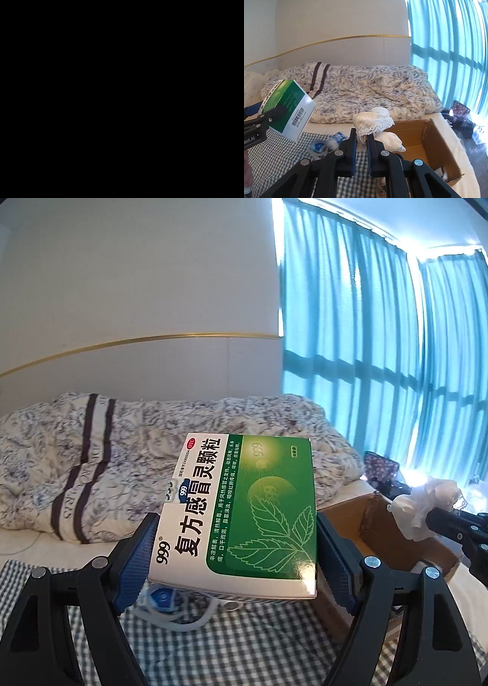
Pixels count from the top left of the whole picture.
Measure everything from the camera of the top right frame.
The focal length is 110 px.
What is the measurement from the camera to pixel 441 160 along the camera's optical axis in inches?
9.92

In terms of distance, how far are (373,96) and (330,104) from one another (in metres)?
0.297

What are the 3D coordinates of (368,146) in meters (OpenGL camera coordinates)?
(0.002, -0.040, -0.087)

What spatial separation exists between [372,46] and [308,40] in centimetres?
85.1

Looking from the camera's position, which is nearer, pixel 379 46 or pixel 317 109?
pixel 317 109

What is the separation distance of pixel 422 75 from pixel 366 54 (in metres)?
0.687

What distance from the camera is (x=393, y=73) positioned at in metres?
0.816

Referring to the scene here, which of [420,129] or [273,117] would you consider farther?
[420,129]

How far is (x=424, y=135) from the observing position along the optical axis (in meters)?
0.397

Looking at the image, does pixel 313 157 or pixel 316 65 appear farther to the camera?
pixel 316 65

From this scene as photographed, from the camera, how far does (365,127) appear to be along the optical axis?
111mm

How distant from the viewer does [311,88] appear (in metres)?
0.877

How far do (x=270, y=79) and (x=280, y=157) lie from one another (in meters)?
0.890

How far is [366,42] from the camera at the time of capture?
1.149 m

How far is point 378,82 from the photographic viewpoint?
2.638 ft

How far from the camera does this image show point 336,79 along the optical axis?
3.279ft

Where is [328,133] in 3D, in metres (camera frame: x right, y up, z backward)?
(-0.207, -0.190, -0.571)
